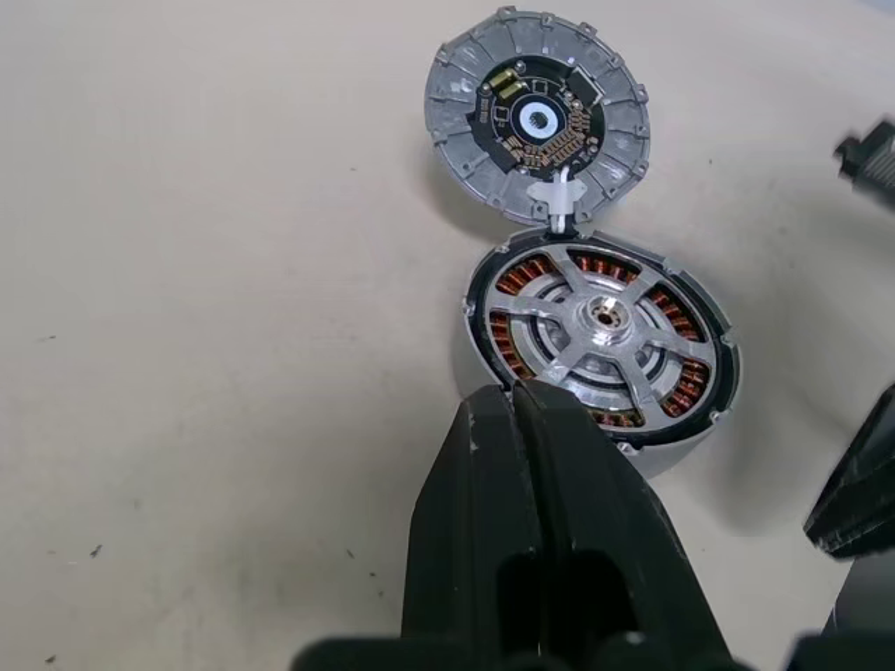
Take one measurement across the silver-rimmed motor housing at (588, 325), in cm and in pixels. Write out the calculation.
Actual size: about 8.2 cm
Endpoints: (478, 270), (733, 397)
Size in pixels = sqrt((733 - 478)^2 + (397 - 270)^2) = 285 px
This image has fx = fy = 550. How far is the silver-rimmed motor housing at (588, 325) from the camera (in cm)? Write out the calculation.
Depth = focal length * actual size / size in pixels = 550 * 8.2 / 285 = 15.8 cm
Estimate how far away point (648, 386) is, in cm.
15.2
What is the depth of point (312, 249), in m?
0.20
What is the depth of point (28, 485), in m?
0.14
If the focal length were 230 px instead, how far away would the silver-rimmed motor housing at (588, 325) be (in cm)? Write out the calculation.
Depth = focal length * actual size / size in pixels = 230 * 8.2 / 285 = 6.6 cm
